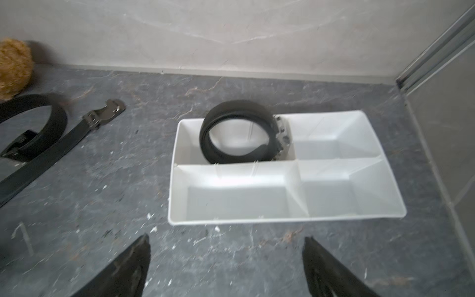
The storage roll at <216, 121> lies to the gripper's left.
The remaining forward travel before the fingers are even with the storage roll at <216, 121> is 17.9cm.
